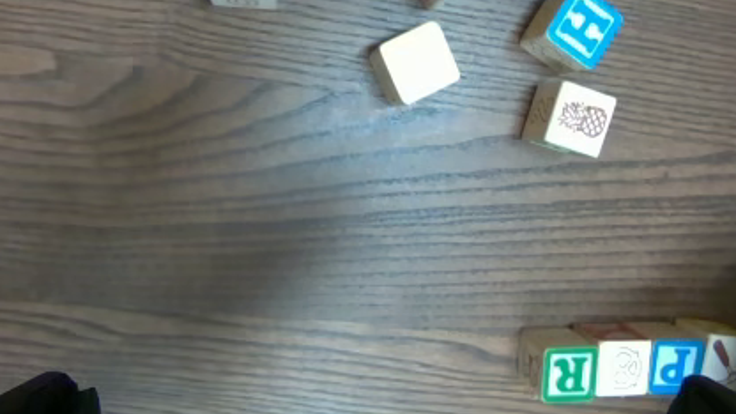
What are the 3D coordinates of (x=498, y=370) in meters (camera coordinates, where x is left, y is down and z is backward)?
(-0.073, 0.093, -0.326)

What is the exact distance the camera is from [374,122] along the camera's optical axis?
296 mm

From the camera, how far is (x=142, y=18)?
273 millimetres

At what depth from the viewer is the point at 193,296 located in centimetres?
29.4

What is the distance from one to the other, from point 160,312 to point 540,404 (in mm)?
218

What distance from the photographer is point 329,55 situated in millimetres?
288

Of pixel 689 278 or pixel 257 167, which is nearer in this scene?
pixel 257 167

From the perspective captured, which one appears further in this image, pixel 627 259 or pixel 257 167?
pixel 627 259

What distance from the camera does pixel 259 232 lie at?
0.295m

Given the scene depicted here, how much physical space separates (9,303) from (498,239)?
25.2cm

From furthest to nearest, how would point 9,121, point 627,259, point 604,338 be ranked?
point 627,259
point 604,338
point 9,121

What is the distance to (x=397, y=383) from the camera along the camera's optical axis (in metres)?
0.317

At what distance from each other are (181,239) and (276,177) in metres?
0.057

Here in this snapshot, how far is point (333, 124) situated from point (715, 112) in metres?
0.217

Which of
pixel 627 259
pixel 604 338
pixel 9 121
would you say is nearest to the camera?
pixel 9 121

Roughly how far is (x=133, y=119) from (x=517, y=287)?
22.0cm

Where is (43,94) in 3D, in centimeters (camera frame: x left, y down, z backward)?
(15.5, -5.3, -27.0)

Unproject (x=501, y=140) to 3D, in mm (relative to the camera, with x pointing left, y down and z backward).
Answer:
(-71, -35, -308)

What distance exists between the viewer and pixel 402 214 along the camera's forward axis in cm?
30.5

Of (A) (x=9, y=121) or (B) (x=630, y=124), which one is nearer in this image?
(A) (x=9, y=121)

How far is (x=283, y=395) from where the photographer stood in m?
0.308

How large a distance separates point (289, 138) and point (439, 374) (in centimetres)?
15.3

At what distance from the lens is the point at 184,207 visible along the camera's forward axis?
28.7 cm
